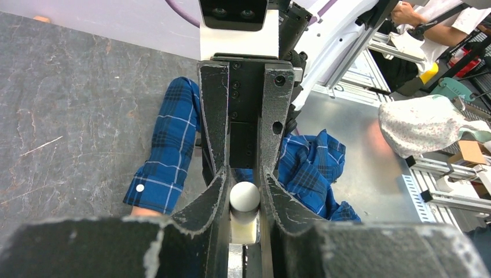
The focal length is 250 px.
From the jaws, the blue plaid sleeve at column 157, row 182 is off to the left as seen in the photo.
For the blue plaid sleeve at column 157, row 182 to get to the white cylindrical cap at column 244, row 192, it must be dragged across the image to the right.
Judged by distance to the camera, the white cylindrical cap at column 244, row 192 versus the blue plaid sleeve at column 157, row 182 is closer.
